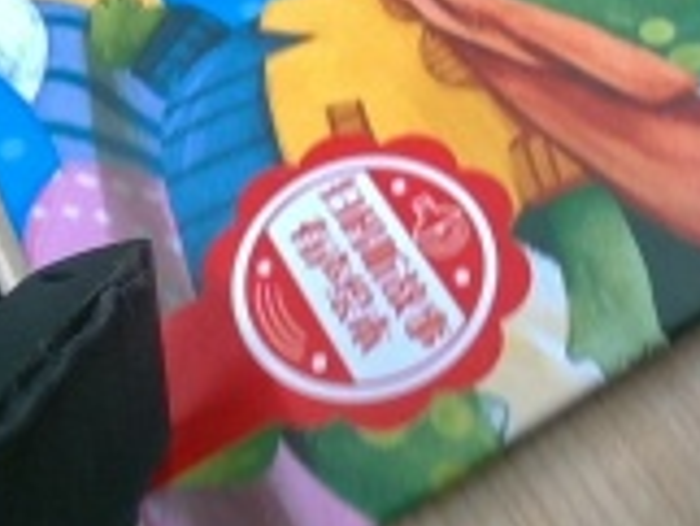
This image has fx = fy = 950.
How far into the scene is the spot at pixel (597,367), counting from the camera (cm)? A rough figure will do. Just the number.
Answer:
11
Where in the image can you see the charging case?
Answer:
no charging case in this image
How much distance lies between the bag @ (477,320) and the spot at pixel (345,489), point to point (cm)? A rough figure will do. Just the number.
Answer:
not visible
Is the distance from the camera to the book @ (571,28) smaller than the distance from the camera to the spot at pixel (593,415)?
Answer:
no
